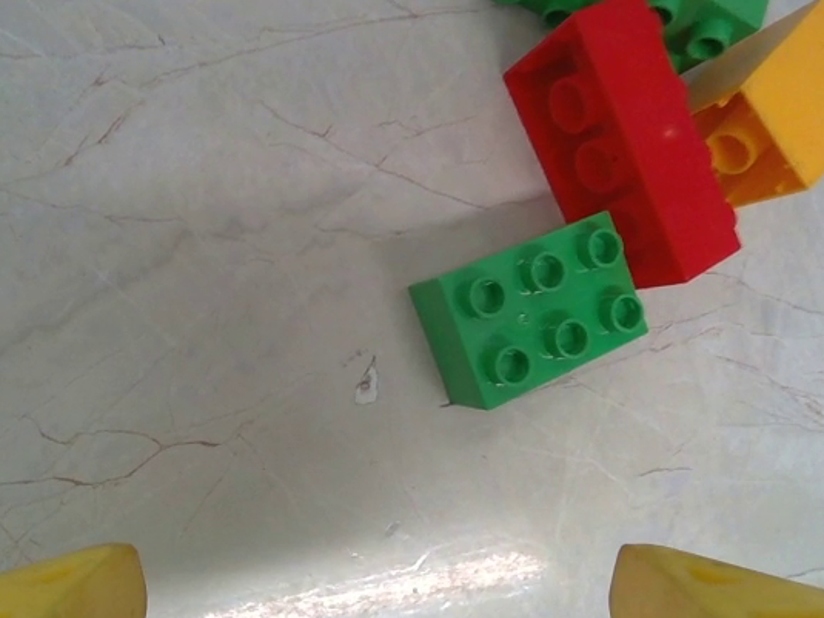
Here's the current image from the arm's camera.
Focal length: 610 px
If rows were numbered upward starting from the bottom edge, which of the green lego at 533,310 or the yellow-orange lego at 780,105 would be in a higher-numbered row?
The yellow-orange lego
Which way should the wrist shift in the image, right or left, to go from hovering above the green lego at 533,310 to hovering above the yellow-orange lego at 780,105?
Right
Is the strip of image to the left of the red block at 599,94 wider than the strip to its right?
Yes
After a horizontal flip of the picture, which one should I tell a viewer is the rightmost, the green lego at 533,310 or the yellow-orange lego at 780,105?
The green lego
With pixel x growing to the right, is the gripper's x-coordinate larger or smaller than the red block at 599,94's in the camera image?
Smaller
